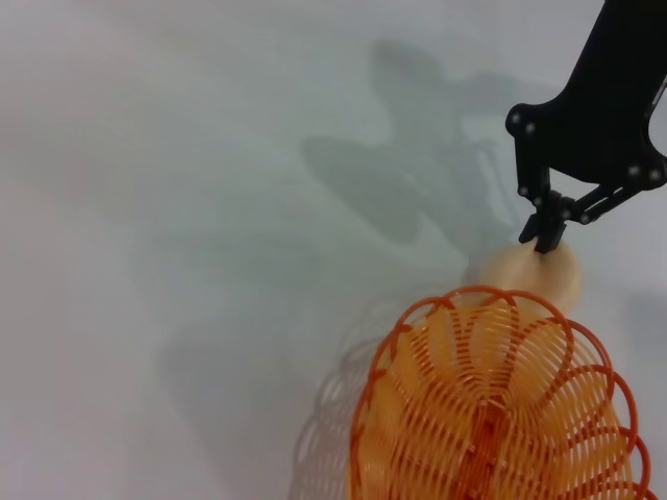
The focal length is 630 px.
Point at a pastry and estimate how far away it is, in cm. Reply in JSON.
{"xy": [537, 276], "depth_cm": 38.0}
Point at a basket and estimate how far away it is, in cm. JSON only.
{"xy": [491, 401], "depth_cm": 32.1}
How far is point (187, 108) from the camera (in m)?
0.423
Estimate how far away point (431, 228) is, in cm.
41.6
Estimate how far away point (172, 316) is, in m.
0.325
